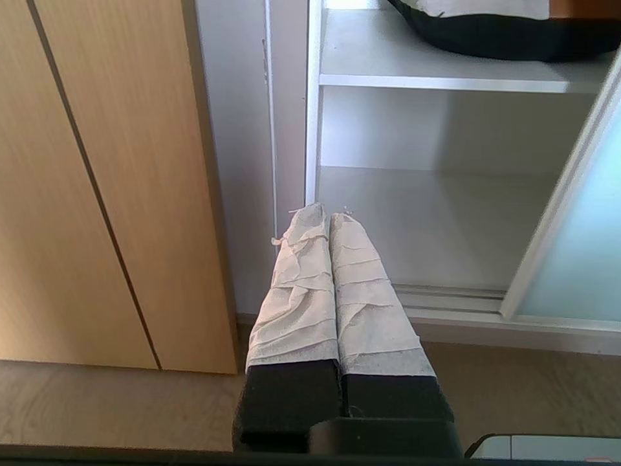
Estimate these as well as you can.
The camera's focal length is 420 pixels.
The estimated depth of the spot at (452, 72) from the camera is 27.3 inches.
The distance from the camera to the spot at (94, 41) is 15.1 inches.
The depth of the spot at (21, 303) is 23.6 inches.
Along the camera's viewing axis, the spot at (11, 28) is 14.5 inches out.
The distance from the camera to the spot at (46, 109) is 16.4 inches.
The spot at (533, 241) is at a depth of 28.5 inches.
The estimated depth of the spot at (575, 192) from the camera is 25.7 inches.
